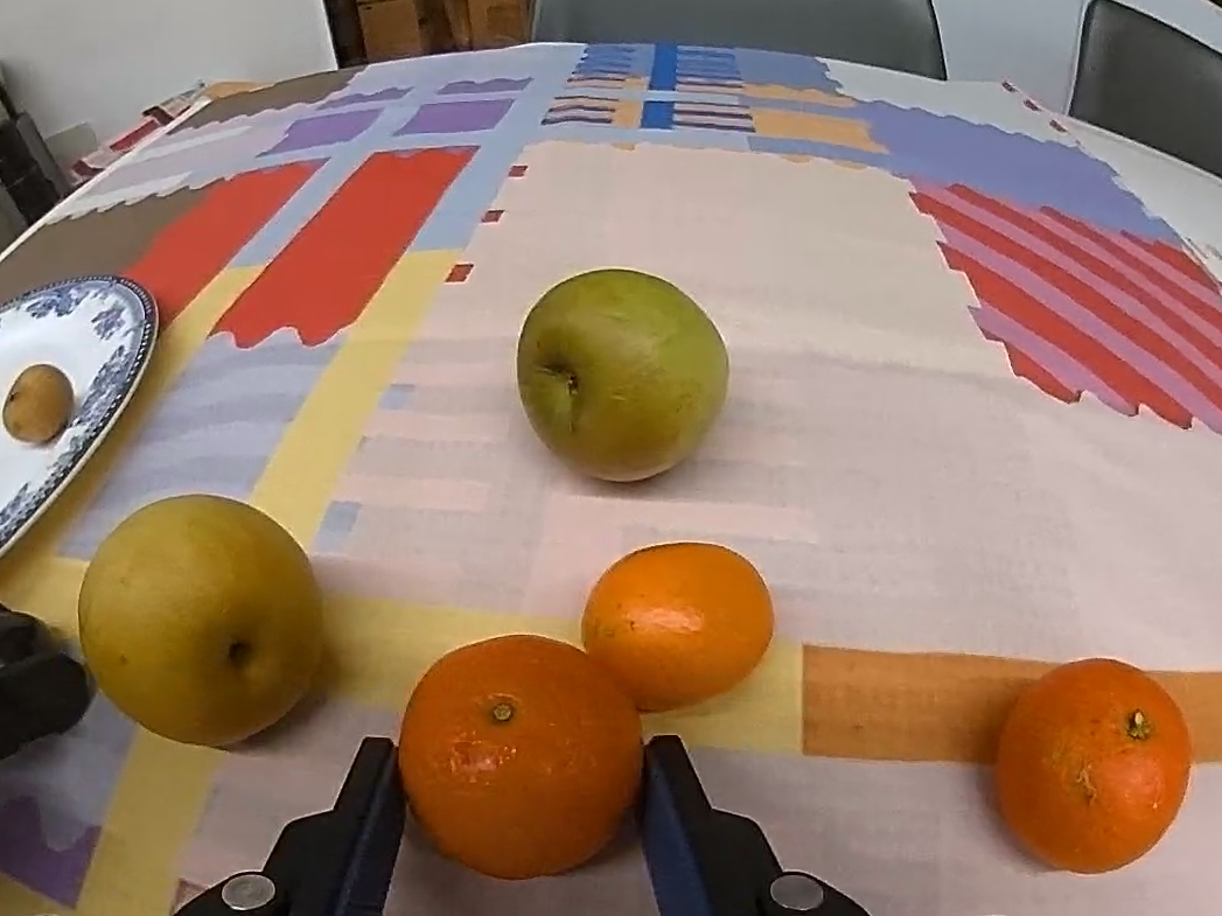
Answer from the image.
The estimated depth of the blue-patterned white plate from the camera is 249 mm.
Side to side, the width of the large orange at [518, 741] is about 38 mm.
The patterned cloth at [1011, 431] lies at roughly 173 mm from the camera.
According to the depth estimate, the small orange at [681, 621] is 119 mm from the camera.
